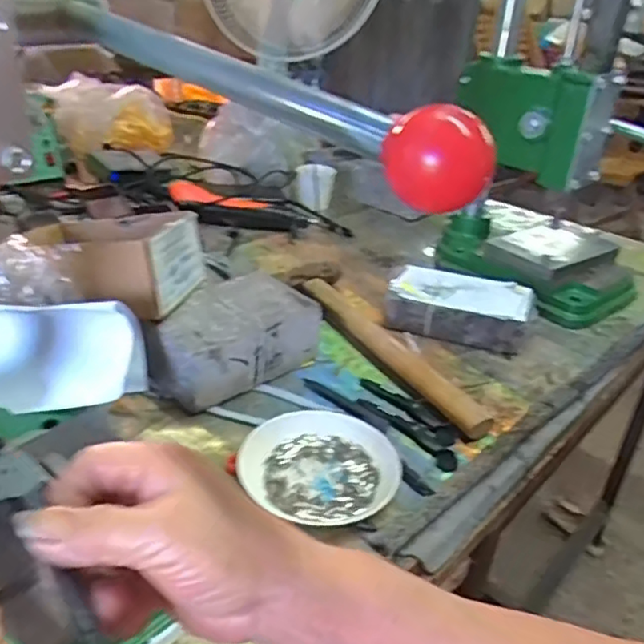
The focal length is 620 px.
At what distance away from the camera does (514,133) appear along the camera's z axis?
2.453 ft

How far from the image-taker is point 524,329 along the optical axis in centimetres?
63.7

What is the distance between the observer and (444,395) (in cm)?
54.9

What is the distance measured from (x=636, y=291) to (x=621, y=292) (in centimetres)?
4.0

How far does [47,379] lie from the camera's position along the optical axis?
0.51 metres

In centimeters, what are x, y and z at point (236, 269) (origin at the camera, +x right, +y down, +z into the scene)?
(-10.8, -6.7, 78.9)

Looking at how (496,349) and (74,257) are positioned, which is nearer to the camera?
(74,257)

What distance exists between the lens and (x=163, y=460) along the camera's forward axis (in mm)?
260

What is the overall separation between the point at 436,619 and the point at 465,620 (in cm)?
1.4

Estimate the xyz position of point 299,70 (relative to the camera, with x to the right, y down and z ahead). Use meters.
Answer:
(-0.073, -0.800, 1.981)

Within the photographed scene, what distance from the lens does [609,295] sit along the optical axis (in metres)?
0.72

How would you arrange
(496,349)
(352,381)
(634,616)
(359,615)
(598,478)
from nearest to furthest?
(359,615) → (352,381) → (496,349) → (634,616) → (598,478)

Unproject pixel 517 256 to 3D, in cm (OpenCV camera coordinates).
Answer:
(22.9, -7.7, 73.2)

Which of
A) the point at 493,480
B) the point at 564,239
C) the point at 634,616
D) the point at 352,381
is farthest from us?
the point at 634,616

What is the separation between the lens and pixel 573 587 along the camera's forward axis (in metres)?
1.00

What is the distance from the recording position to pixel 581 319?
70.3 centimetres

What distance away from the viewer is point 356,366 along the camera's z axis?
609 millimetres

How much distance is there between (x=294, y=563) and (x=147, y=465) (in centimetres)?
7.3

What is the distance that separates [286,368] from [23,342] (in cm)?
22.8

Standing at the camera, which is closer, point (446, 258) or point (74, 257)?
point (74, 257)

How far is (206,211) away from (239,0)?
59.6 cm

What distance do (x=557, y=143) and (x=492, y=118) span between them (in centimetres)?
9.9

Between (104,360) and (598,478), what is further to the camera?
(598,478)
